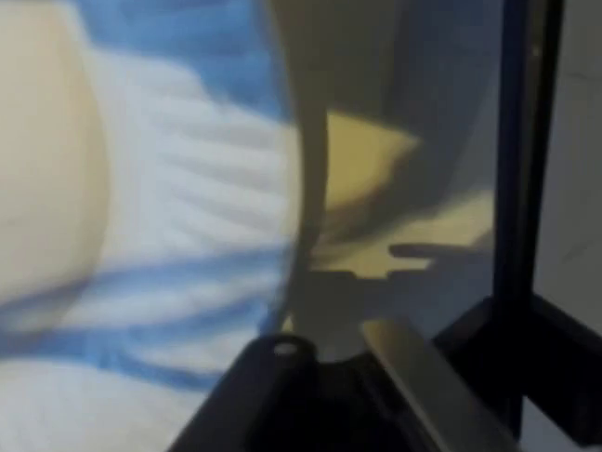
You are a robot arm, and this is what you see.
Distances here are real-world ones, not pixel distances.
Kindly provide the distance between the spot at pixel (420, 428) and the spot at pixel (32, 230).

Around 9.9 cm, point to point.

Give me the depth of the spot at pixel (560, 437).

9.0 cm.

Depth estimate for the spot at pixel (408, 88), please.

I'd estimate 14.3 cm.

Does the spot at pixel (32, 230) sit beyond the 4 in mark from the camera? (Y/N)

Y

